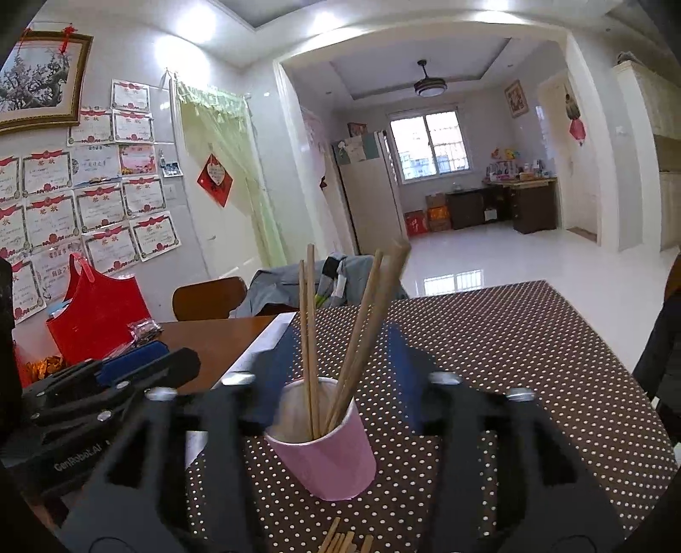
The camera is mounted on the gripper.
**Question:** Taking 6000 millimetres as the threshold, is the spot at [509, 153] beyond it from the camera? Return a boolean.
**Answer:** False

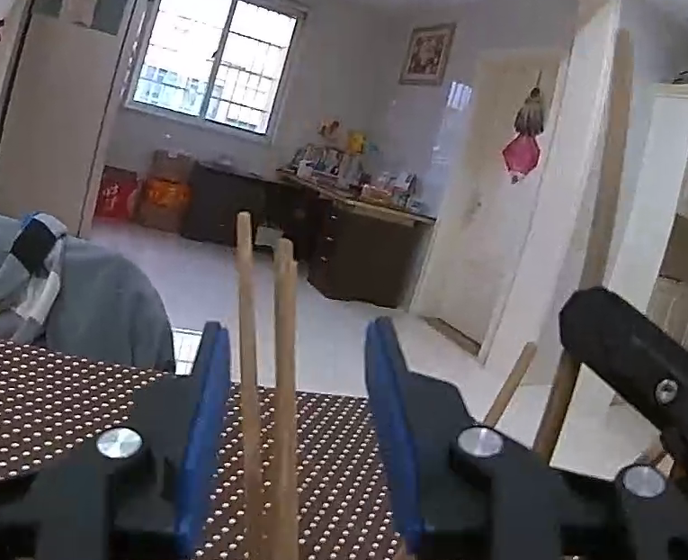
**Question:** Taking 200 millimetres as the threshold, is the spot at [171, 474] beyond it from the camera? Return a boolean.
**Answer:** False

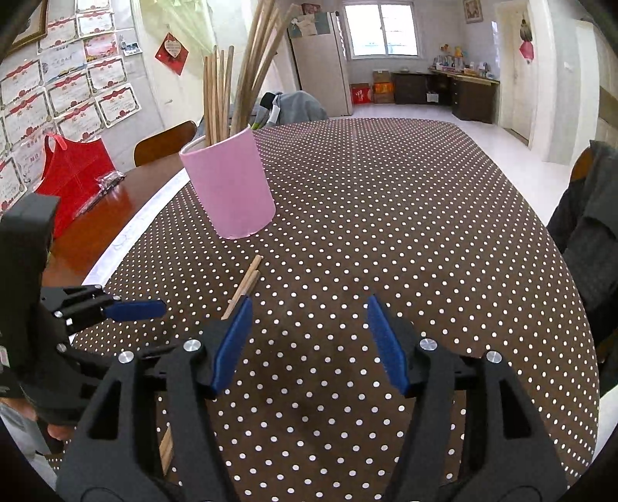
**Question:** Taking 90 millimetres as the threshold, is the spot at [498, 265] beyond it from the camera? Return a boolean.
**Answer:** True

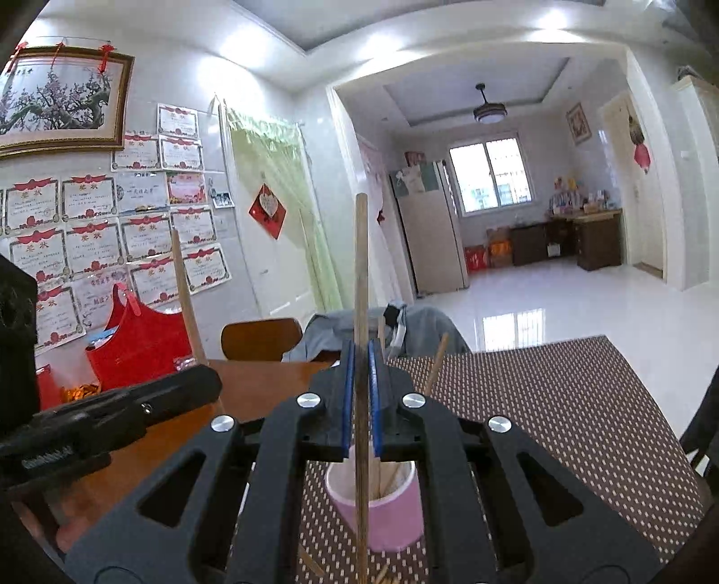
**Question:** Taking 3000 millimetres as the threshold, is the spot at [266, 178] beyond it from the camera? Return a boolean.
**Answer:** False

